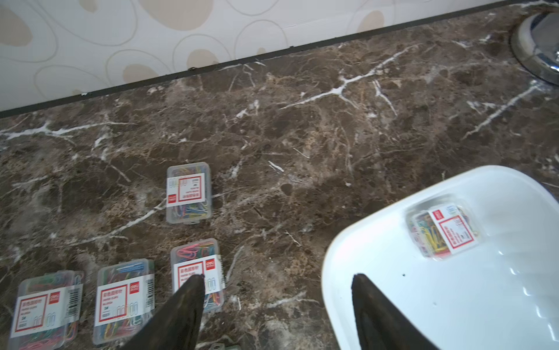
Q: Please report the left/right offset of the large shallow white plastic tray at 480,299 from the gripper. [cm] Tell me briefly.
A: Close to 23.2 cm right.
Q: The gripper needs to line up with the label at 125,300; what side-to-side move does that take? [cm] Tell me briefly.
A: Approximately 16.0 cm left.
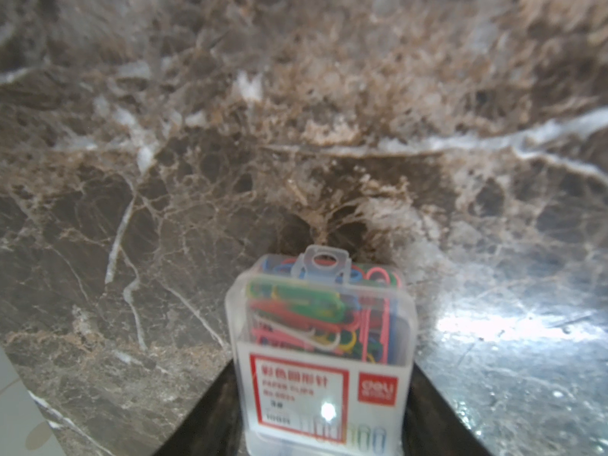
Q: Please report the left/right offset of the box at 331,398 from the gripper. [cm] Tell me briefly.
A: Close to 0.3 cm right.
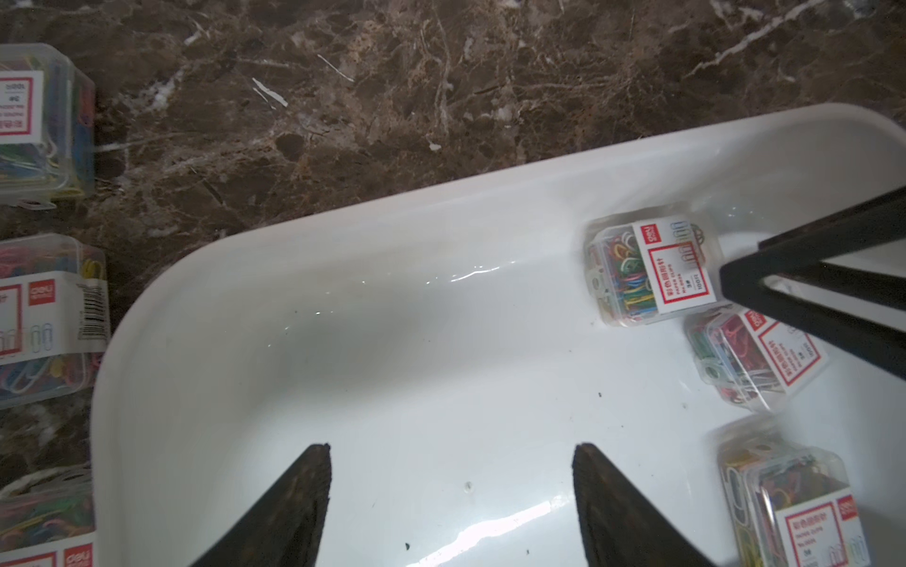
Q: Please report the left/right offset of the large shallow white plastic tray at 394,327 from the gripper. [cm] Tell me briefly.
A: Close to 3.0 cm left.
